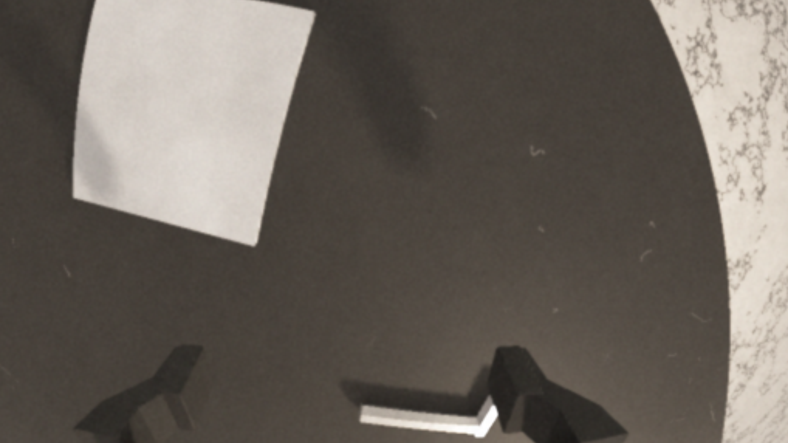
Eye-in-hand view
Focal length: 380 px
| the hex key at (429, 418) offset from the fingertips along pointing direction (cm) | 2.7 |
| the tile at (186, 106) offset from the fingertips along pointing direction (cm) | 2.9 |
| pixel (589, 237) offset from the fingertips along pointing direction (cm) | 3.3 |
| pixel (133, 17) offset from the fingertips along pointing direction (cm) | 2.9 |
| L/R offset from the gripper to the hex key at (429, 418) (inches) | right: 1.5 |
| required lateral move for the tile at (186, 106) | left |
